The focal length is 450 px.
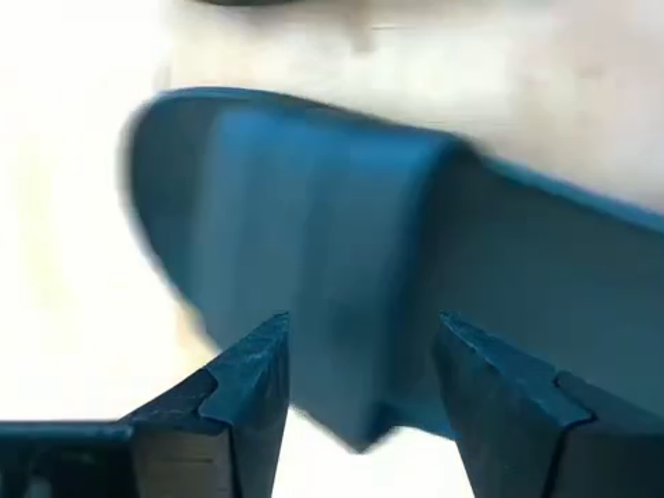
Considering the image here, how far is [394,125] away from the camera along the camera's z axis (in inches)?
5.97

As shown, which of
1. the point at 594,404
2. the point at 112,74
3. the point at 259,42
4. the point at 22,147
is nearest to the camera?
the point at 594,404

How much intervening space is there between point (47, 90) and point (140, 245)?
0.286 feet

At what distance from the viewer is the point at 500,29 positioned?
13.7cm

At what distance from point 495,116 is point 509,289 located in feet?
0.18

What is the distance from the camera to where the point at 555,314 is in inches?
5.34

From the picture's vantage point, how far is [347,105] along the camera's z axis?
15.8cm

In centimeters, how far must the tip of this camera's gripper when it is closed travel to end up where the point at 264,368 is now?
4.1

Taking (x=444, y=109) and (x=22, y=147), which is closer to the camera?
(x=444, y=109)

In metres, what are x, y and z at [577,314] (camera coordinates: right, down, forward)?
(0.072, 0.019, 0.133)

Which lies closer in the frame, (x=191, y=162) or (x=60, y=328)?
(x=191, y=162)

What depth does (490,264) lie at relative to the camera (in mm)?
139

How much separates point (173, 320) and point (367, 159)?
0.435ft

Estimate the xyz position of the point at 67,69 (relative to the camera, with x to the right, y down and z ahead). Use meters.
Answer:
(-0.122, -0.083, 0.200)

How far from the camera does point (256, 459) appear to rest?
0.07m

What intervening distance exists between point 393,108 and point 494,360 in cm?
10.1

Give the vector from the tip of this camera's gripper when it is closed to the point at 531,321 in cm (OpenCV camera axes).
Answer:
(5.6, 0.2, 2.9)

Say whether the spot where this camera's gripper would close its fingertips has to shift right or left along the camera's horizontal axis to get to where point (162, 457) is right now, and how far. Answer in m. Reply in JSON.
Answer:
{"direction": "left", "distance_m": 0.018}

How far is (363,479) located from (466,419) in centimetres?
13.5

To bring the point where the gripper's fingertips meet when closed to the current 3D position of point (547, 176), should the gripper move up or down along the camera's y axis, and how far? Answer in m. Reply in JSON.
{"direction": "up", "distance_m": 0.041}

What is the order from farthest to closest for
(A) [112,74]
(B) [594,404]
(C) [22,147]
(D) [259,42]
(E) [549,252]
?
(C) [22,147] > (A) [112,74] > (D) [259,42] > (E) [549,252] > (B) [594,404]

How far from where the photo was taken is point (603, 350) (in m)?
0.13

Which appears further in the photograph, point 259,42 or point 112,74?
point 112,74

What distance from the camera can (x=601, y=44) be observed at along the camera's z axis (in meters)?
0.13

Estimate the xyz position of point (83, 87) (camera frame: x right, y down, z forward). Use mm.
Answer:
(-114, -74, 199)

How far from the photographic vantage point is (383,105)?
0.15 meters
